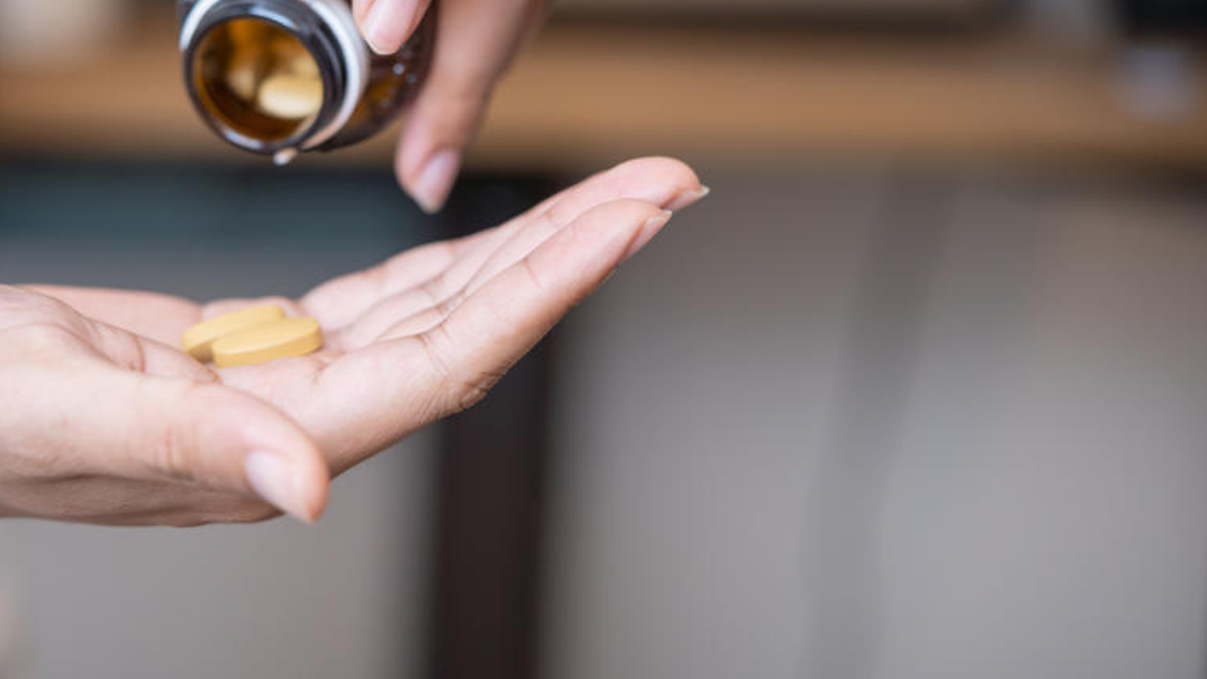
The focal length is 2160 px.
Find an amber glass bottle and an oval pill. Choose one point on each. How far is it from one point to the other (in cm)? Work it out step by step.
Amber glass bottle: at (292, 2), depth: about 40.4 cm
Oval pill: at (269, 342), depth: about 40.4 cm
Gap across the image: about 6.4 cm
Depth gap = 40.4 - 40.4 = 0.0 cm
Straight-line distance = sqrt(gap across the image^2 + depth gap^2) = sqrt(6.4^2 + 0.0^2) = 6.4 cm
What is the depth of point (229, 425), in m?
0.331
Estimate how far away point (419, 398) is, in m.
0.363
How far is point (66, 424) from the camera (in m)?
0.340
